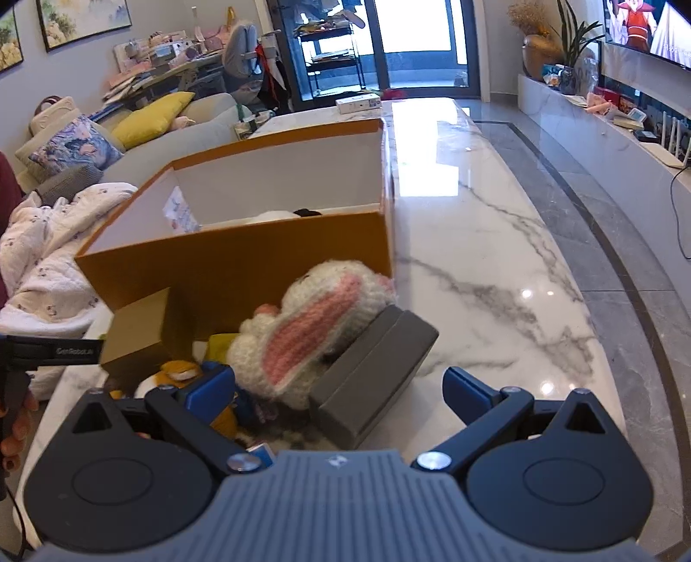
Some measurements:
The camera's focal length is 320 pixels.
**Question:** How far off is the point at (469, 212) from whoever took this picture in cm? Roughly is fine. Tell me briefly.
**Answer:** Maybe 36 cm.

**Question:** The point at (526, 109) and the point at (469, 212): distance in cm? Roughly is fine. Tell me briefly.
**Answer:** Close to 228 cm.

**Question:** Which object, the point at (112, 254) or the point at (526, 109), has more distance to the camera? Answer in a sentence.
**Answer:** The point at (526, 109) is more distant.

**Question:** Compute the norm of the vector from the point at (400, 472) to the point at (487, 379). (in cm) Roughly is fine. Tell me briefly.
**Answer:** Estimated: 19 cm.

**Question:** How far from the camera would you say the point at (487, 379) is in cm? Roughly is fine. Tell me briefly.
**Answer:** About 21 cm.

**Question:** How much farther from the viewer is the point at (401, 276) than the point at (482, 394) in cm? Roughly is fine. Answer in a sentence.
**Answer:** That's about 21 cm.

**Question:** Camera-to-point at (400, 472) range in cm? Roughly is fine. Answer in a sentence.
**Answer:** It's roughly 5 cm from the lens.

